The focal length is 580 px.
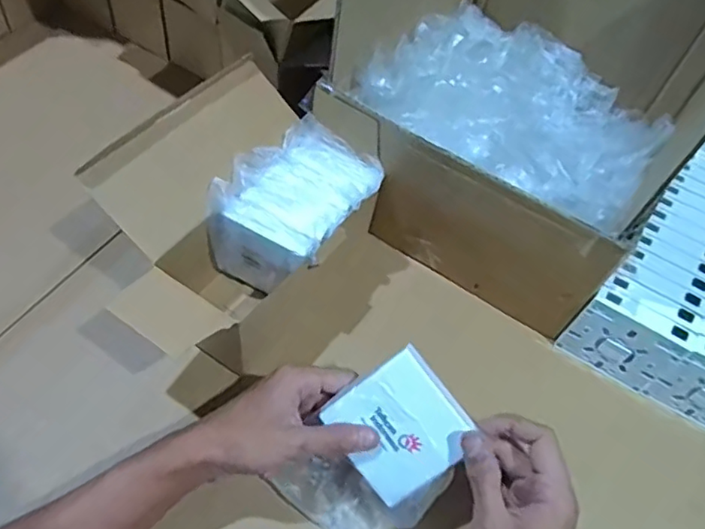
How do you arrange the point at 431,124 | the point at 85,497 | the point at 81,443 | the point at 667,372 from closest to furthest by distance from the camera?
the point at 85,497, the point at 81,443, the point at 667,372, the point at 431,124

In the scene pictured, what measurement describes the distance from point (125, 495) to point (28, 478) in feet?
0.418

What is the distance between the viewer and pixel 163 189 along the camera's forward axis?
51.5 centimetres

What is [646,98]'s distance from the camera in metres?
0.675

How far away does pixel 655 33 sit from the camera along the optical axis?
2.092 ft

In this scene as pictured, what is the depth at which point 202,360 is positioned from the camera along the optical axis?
51.8 centimetres

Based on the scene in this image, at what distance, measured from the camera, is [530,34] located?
0.687 m

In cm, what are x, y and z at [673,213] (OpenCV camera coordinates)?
(31.6, -5.0, 58.7)

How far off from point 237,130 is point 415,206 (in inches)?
7.41

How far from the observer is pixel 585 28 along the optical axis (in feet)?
2.209

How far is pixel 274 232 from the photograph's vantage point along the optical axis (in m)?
0.496

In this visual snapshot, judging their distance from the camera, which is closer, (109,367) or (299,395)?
(299,395)

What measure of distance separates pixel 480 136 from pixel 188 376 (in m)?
0.361

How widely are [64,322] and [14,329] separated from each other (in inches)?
1.65

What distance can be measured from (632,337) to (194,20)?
61.5cm

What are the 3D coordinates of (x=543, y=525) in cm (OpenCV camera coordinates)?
(11.9, 16.4, 36.9)

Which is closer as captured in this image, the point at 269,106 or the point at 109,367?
the point at 109,367

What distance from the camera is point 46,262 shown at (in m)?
0.551

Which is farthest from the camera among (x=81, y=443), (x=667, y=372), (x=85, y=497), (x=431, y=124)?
(x=431, y=124)

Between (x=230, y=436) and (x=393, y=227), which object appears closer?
(x=230, y=436)

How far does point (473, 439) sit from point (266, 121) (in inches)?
14.04

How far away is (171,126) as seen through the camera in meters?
0.495

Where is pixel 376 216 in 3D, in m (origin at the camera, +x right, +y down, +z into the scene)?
(0.025, -0.051, 0.606)
